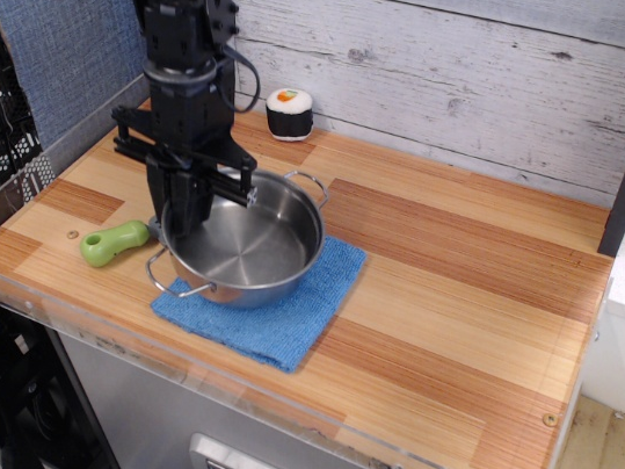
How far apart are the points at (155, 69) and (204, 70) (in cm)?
2.6
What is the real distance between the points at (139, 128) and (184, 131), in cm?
3.8
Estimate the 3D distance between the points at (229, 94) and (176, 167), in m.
0.06
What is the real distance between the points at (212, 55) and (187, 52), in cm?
2.8
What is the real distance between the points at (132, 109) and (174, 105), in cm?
5.7
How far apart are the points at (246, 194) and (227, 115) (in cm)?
5.4
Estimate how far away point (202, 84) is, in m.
0.40
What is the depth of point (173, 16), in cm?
36.7
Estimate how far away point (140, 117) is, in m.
0.43
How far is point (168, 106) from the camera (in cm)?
39.9
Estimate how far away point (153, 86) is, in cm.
39.7
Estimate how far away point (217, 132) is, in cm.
42.7
